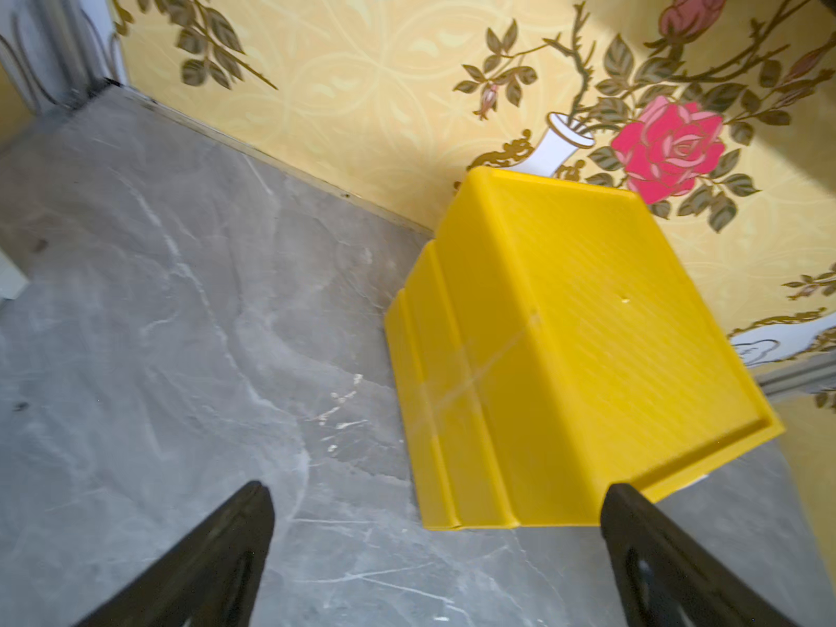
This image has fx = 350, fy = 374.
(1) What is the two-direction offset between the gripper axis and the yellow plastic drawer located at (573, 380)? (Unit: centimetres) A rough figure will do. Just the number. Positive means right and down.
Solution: [7, 3]
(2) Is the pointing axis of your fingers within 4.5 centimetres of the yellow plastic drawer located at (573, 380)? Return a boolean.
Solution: false
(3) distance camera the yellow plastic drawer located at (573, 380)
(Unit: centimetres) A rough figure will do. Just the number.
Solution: 18
